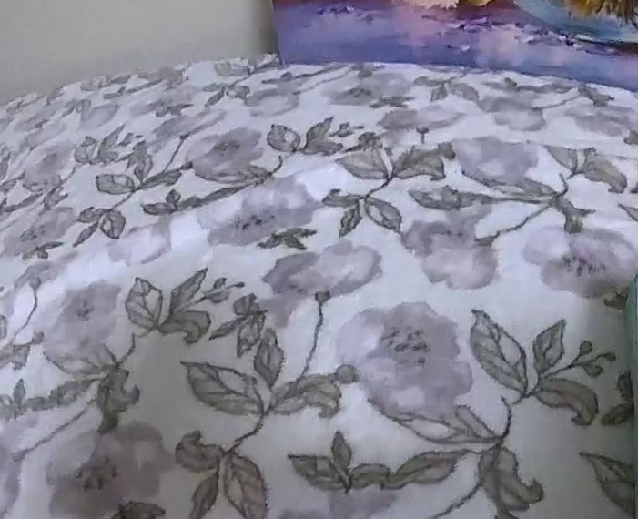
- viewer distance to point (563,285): 11.7 in
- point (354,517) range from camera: 8.8 in
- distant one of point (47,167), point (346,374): point (47,167)
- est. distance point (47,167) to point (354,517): 18.4 in
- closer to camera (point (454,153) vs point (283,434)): point (283,434)
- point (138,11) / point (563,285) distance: 22.9 in
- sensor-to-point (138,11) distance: 24.3 in
